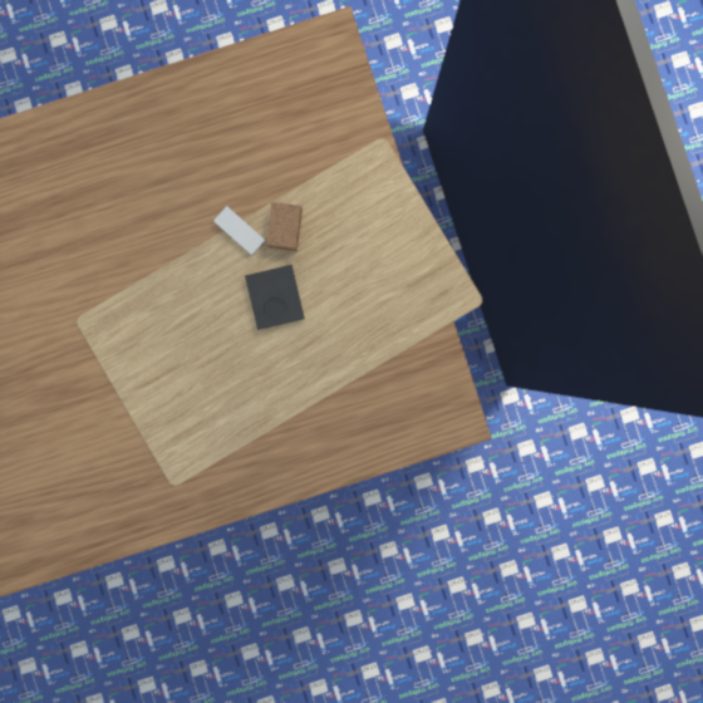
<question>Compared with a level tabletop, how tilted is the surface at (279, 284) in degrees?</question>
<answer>0°.</answer>
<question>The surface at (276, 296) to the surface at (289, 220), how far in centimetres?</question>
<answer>13 cm.</answer>
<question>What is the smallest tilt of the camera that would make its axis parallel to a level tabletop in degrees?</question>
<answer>89°.</answer>
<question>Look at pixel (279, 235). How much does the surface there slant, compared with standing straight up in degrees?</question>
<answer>90°.</answer>
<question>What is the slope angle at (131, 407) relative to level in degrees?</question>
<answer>3°.</answer>
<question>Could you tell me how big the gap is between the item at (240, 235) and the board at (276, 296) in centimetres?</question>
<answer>3 cm.</answer>
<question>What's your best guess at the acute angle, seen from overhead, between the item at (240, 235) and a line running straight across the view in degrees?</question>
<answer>42°.</answer>
